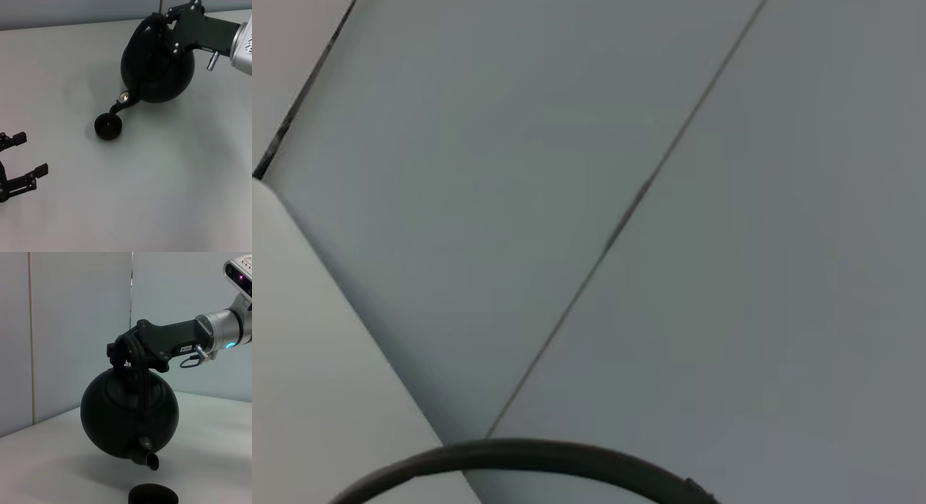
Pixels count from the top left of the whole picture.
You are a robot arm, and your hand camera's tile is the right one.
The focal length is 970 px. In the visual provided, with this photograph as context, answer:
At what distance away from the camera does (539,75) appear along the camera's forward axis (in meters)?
0.630

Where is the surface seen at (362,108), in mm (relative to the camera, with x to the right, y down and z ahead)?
(-180, -115, 768)

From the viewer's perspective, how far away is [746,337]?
46.9cm

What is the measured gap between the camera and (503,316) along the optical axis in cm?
59.4

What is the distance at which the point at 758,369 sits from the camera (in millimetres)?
460

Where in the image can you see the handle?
(559, 465)

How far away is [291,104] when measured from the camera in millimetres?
817

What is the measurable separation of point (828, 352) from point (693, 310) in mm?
81

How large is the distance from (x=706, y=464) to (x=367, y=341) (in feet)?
0.931

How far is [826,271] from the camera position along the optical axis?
17.68 inches

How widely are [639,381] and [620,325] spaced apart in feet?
0.115

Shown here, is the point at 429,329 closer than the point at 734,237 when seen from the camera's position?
No

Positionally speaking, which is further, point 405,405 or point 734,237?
point 405,405

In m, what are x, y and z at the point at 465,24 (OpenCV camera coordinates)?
(-0.090, -0.165, 0.701)

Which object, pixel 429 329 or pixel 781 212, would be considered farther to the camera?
pixel 429 329

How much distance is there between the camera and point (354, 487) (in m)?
0.466

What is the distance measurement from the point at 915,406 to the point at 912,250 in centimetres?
6.7

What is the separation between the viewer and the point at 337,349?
61.9 cm
